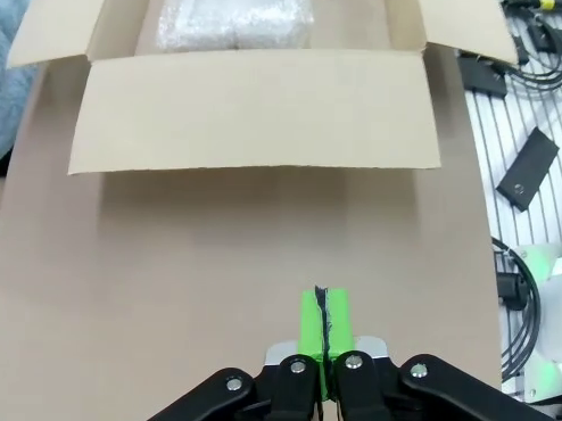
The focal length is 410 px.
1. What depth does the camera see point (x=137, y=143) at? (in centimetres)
35.1
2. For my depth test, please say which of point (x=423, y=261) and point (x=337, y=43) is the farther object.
point (x=337, y=43)
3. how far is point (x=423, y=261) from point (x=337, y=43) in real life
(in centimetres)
29.3
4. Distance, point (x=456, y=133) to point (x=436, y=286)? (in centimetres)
18.6
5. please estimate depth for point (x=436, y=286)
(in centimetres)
40.7
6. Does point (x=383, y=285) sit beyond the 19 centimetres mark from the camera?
yes
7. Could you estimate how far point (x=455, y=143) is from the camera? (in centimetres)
45.5
